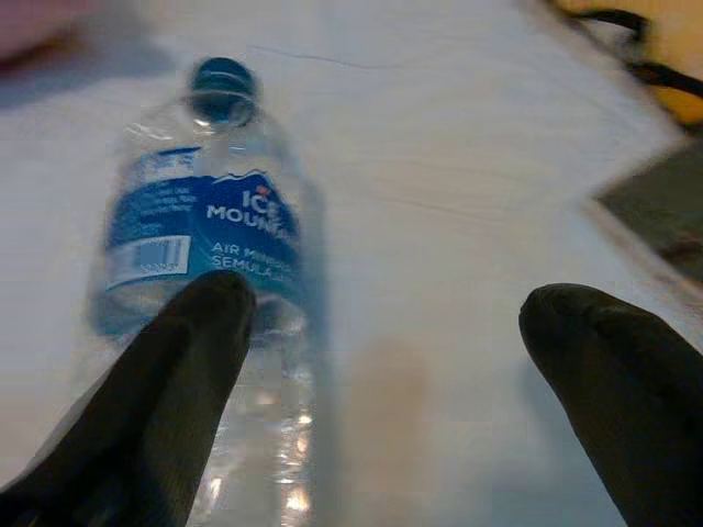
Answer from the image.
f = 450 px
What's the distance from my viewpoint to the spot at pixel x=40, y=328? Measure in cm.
Roughly 16.2 centimetres.
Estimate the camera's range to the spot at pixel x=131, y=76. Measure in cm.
24.0 centimetres or so.
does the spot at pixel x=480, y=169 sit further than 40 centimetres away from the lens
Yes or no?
No.
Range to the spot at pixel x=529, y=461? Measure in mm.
Somewhere near 127 millimetres.
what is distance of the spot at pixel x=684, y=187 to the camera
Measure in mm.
About 164 millimetres from the camera.
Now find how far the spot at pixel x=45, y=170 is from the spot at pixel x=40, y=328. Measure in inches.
Roughly 3.3 inches.
